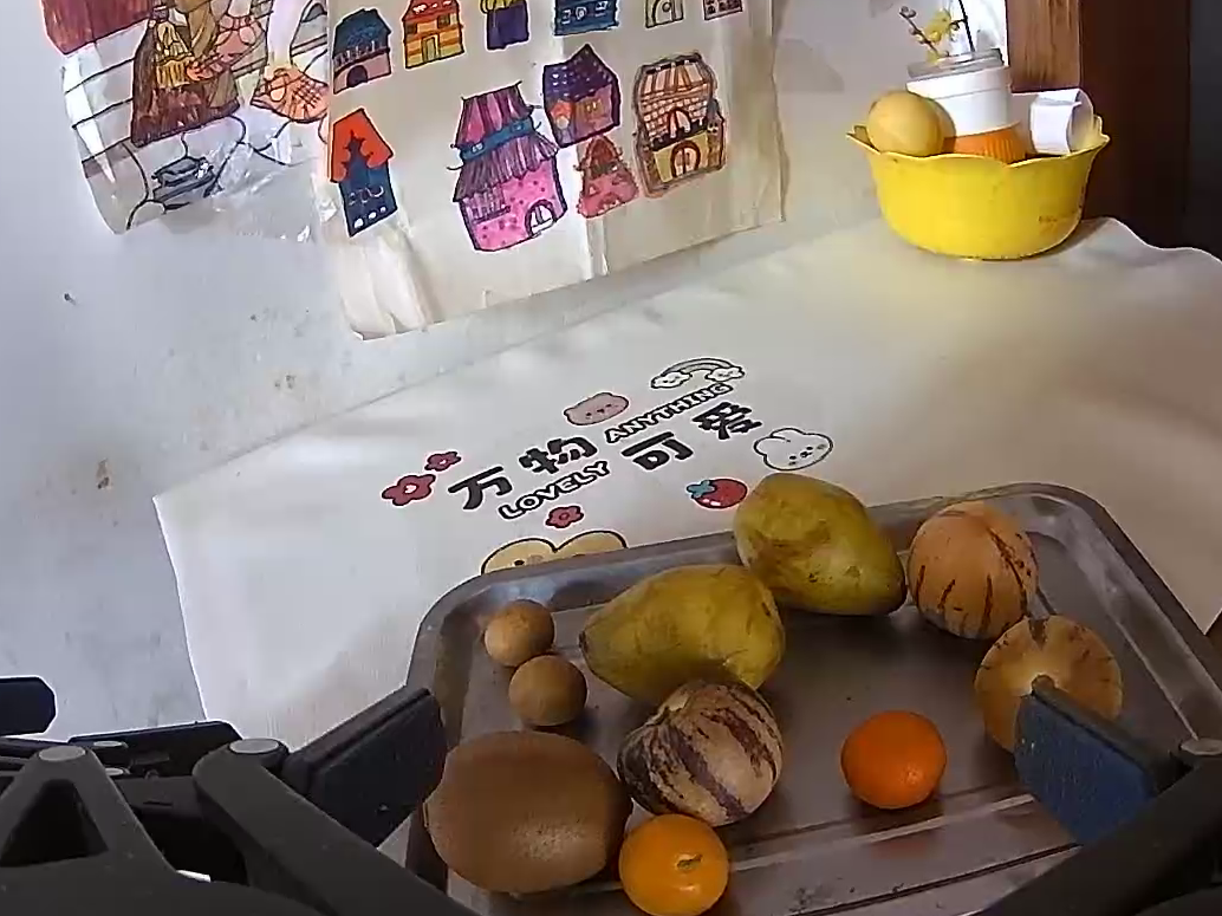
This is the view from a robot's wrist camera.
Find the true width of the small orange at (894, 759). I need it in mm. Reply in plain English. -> In reality, the small orange at (894, 759) is 34 millimeters wide.
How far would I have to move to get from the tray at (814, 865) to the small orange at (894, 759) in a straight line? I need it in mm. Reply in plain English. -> As the crow flies, the tray at (814, 865) to the small orange at (894, 759) is 42 millimeters.
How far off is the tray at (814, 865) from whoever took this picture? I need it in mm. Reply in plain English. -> The camera is separated from the tray at (814, 865) by 259 millimeters.
